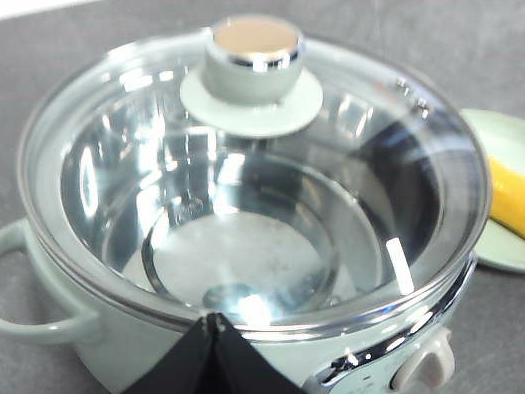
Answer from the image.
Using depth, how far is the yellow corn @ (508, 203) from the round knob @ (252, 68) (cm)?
29.6 cm
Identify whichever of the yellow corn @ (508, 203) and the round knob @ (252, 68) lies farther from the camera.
the yellow corn
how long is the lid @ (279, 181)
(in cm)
23.4 cm
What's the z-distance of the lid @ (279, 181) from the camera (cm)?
34.7 cm
